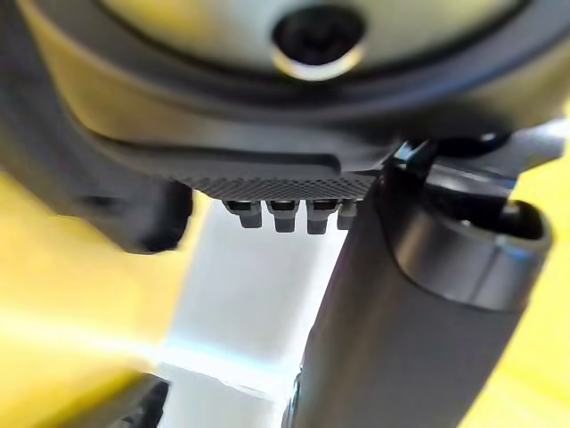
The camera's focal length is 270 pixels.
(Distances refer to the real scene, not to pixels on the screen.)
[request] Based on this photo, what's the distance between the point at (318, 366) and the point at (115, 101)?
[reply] 7.9 centimetres
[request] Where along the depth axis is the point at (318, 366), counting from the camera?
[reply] 7.4 centimetres
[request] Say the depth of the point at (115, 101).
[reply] 5.5 centimetres
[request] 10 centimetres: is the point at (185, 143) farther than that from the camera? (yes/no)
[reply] no
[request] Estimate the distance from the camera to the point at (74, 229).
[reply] 19.5 centimetres
